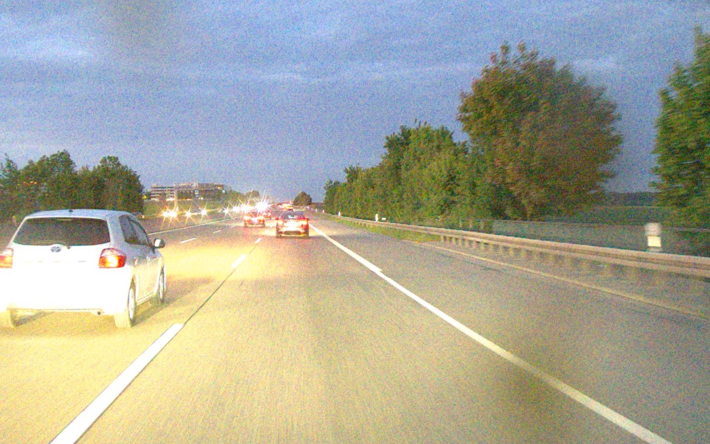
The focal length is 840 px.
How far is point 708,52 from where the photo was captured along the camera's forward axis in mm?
34459

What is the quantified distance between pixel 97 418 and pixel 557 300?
10279 mm

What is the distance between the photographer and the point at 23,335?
10190 millimetres

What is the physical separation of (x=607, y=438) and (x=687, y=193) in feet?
108

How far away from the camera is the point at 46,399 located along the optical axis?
22.0ft

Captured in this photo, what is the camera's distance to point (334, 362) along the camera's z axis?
8665 mm

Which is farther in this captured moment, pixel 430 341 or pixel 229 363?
pixel 430 341

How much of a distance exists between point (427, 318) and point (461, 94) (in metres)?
31.9

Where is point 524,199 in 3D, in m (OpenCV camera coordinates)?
(7.71, -0.97, 38.83)

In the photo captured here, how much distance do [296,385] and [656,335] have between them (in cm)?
528

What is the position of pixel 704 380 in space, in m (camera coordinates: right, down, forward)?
(3.18, 1.37, 7.86)

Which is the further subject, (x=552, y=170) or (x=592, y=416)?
(x=552, y=170)

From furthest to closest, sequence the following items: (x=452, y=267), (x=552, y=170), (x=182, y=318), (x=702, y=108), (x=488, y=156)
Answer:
(x=488, y=156)
(x=552, y=170)
(x=702, y=108)
(x=452, y=267)
(x=182, y=318)

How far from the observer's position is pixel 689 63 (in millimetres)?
34287

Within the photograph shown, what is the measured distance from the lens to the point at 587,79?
41936 millimetres

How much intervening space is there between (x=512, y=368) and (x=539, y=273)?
12.8 metres

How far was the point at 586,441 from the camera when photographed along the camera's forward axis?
18.8 feet

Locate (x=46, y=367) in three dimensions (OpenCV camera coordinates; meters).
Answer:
(-3.03, 1.36, 8.15)

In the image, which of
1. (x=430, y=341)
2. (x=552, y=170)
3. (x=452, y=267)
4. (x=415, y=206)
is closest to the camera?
(x=430, y=341)

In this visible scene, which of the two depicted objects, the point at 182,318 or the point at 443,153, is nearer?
the point at 182,318

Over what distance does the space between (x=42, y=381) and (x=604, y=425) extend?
4.76 meters

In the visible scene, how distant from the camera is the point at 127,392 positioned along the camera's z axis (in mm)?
7016

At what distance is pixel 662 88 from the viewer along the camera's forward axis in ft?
117
